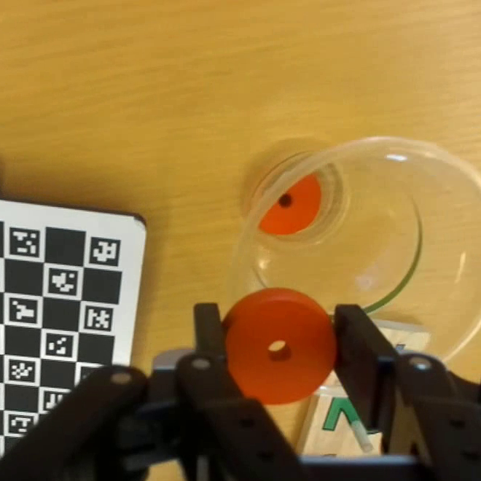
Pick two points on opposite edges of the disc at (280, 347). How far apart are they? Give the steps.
Physical size ≈ 3.7 cm
Opposite edges: (272, 288), (289, 403)
Size in the image = sqrt((289 - 272)^2 + (403 - 288)^2) = 116 px
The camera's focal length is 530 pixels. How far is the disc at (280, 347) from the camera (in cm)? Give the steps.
Distance from the camera = focal length * physical size / size in the image = 530 * 3.7 / 116 = 16.9 cm
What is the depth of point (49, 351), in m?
0.298
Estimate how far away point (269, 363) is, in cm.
16.4
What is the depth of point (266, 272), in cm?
30.0
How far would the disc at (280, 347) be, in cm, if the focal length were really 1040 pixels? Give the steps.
Distance from the camera = focal length * physical size / size in the image = 1040 * 3.7 / 116 = 33.2 cm
